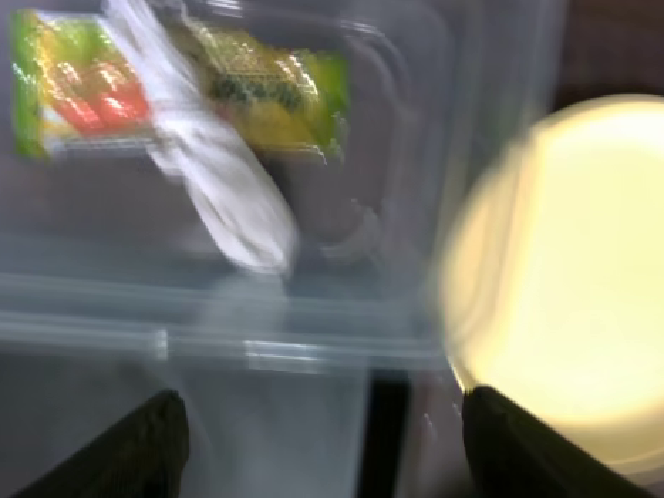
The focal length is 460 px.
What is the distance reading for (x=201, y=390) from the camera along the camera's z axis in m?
0.23

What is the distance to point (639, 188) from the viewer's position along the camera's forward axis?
9.39 inches

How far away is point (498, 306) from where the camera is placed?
0.24m

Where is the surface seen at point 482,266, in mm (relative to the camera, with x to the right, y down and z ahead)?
(74, 9, 230)

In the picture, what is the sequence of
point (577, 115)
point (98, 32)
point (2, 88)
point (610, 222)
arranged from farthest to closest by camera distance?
1. point (610, 222)
2. point (577, 115)
3. point (2, 88)
4. point (98, 32)

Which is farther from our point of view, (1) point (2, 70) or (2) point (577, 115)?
(2) point (577, 115)

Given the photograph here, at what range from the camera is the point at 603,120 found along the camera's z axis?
0.22m

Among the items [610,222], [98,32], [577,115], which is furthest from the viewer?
[610,222]

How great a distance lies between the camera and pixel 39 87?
0.18m

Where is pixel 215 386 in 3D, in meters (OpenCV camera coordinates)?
(-0.058, 0.068, 0.226)

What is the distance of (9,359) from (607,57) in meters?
0.32

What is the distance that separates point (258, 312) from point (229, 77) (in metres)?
0.11

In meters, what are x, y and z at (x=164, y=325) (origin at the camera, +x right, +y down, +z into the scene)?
(-0.080, 0.036, 0.219)

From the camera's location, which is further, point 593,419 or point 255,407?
point 593,419

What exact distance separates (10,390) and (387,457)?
189 mm

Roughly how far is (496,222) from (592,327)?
0.270 feet

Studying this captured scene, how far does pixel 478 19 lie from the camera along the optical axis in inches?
8.31

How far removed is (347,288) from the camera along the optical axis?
0.735 ft

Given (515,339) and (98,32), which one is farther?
(515,339)

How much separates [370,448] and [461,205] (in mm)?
133

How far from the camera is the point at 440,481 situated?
25.0 cm

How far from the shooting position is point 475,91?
21.9cm

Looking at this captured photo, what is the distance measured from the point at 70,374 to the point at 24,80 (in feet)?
0.44
